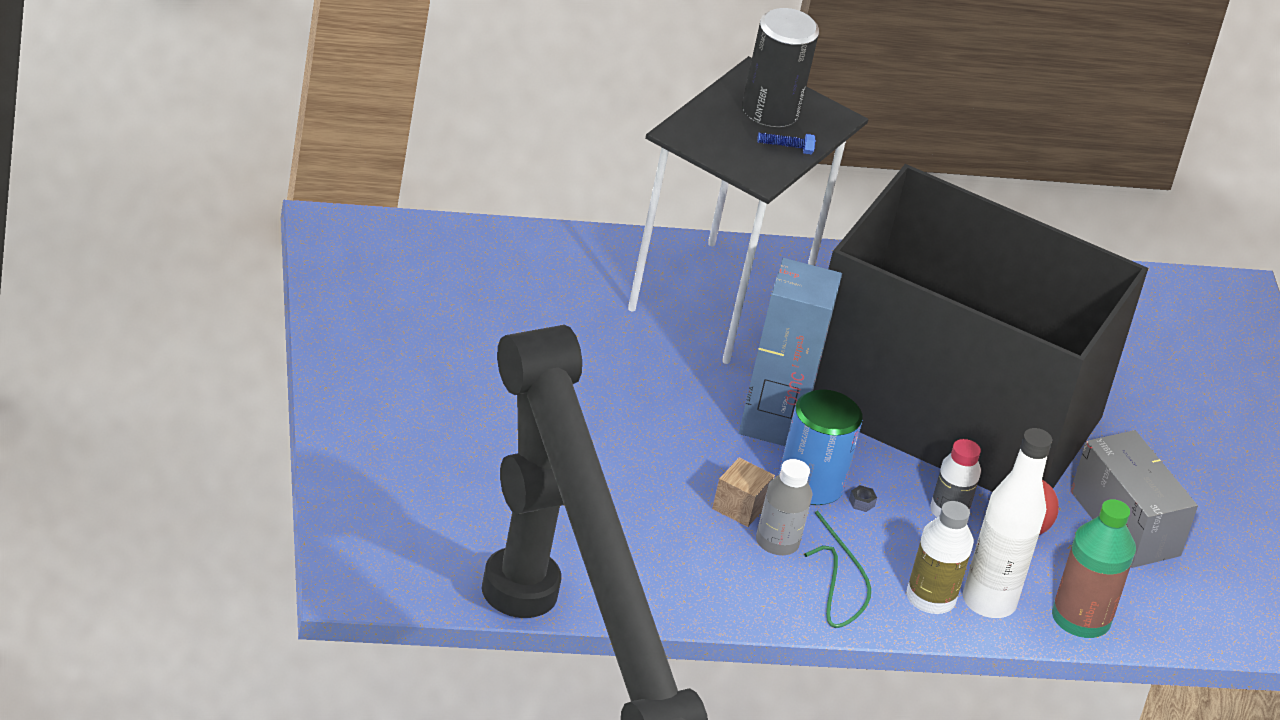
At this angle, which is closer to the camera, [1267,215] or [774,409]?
[774,409]

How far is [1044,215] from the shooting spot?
6403 mm

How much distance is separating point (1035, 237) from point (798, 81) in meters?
0.32

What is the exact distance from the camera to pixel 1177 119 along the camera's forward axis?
6.41 m

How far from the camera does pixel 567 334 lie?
406.6 cm

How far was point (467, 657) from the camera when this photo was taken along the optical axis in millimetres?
5415

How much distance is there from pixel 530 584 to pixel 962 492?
518 mm

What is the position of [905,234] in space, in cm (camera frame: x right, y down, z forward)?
(30.2, -14.3, 459.1)

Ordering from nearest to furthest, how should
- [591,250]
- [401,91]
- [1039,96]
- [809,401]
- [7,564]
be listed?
[809,401] < [591,250] < [7,564] < [401,91] < [1039,96]

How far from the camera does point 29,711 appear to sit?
5.21 metres

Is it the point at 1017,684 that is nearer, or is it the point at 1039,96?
the point at 1017,684

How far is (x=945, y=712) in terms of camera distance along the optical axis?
5485mm

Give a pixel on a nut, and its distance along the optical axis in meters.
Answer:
(866, 500), 4.407 meters

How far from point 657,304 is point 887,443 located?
0.33 m

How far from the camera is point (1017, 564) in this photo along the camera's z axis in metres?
4.27

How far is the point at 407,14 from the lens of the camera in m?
5.77

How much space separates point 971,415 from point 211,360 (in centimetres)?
168.3

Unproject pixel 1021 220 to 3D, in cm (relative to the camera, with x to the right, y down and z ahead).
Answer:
(42.6, -15.6, 450.8)
